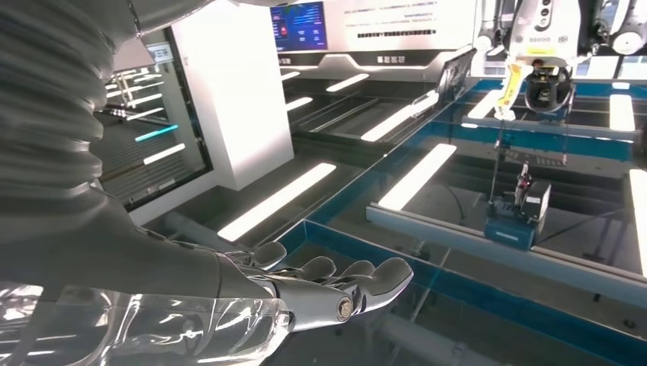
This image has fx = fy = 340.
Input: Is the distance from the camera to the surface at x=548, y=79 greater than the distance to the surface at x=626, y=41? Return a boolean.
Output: True
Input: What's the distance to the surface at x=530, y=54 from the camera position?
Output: 1.60 m
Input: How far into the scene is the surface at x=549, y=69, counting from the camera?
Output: 1.67 m
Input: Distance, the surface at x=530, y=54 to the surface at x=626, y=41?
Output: 0.34 m
